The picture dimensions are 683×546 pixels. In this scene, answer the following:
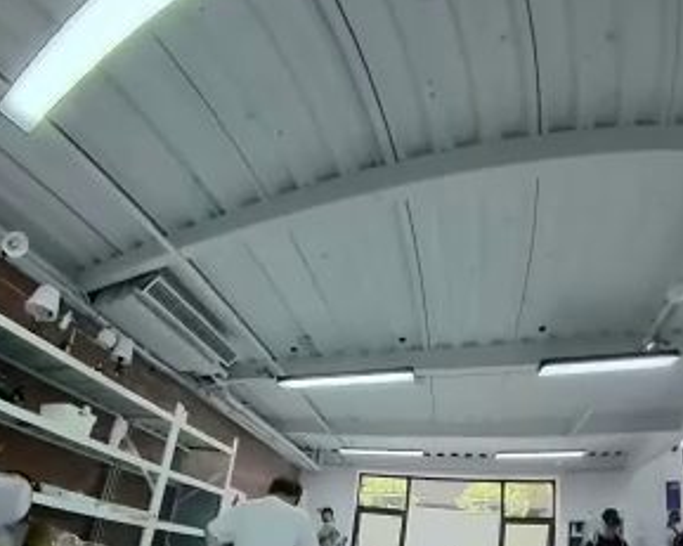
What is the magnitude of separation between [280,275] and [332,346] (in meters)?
1.04

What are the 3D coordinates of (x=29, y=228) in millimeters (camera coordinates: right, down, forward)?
(-2166, -501, 2034)

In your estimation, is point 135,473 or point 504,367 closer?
point 135,473

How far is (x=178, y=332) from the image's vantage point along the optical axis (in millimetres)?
2605

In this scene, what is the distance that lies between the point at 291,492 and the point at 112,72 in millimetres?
2330

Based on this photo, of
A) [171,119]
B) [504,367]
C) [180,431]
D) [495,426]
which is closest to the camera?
[171,119]

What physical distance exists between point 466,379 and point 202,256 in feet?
8.90

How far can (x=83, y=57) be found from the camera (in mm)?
1029

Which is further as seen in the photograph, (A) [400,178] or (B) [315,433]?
(B) [315,433]

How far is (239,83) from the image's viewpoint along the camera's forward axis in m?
1.60

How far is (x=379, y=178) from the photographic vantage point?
187.0 centimetres

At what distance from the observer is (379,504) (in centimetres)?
516.2

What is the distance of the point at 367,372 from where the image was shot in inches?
115.56

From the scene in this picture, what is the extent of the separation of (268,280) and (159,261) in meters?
0.81

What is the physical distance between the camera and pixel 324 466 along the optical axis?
17.923ft

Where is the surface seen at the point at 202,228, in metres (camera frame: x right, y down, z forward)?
(-0.801, -0.300, 2.117)

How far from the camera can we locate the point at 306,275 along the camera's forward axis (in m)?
2.61

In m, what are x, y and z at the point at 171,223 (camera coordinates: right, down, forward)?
(-1.033, -0.363, 2.181)

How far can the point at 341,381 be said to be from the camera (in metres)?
2.99

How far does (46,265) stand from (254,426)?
3.16 meters

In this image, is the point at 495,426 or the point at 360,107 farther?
the point at 495,426

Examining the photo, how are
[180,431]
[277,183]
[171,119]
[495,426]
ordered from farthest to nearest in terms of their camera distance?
[495,426] > [180,431] > [277,183] > [171,119]

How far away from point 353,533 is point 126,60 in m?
6.07
